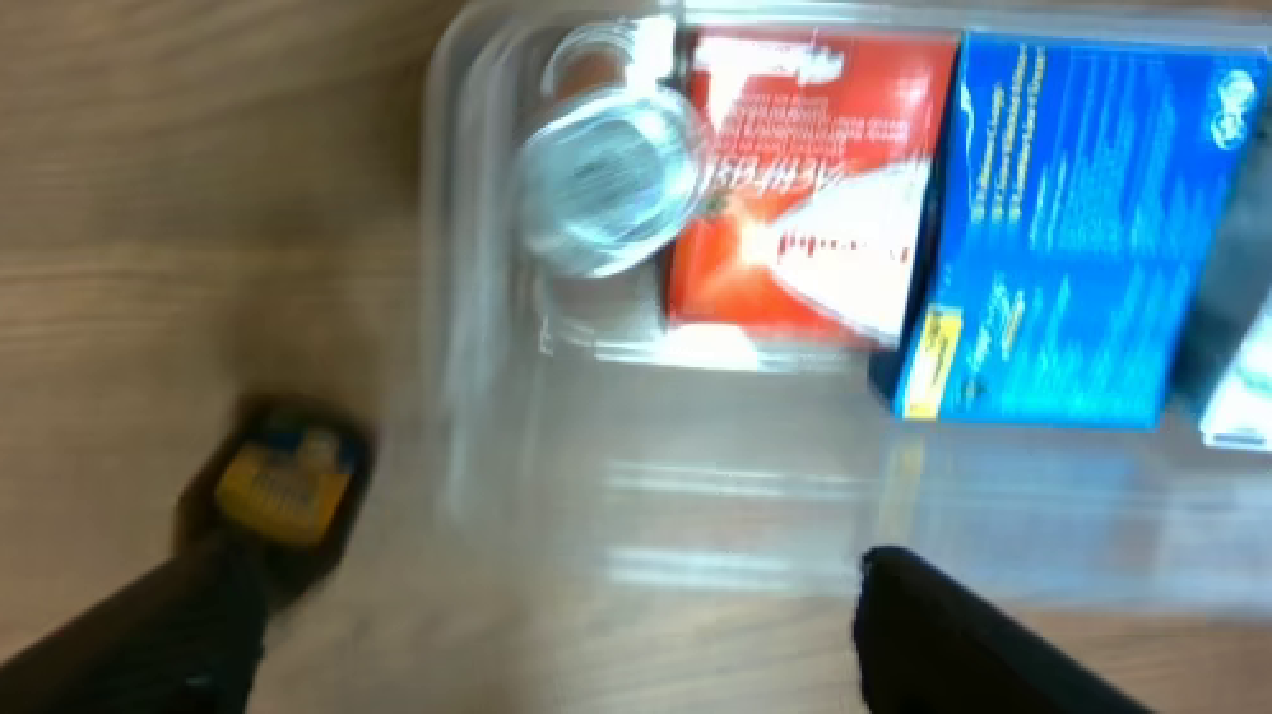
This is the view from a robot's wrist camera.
- the blue box at [1099, 126] width (real) (meters): 0.075
- the red packet at [816, 100] - width (meters): 0.060
- the blue box at [1099, 126] size along longest axis (meters): 0.110
- the red packet at [816, 100] actual length (meters): 0.086
